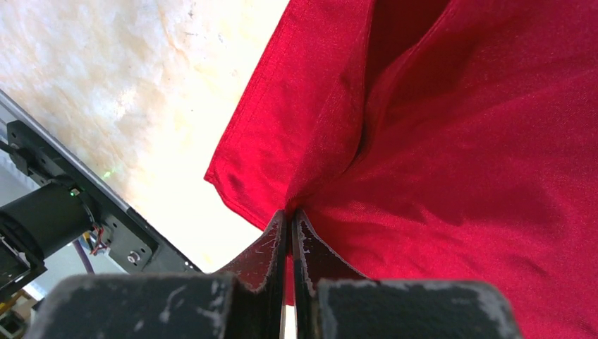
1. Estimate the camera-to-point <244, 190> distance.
The camera sees point <244, 190> at a depth of 0.226 m.
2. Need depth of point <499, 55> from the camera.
Point <499, 55> has a depth from the camera of 0.126 m.
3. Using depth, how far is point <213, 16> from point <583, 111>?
The distance from point <213, 16> to point <583, 111> is 0.181 m.
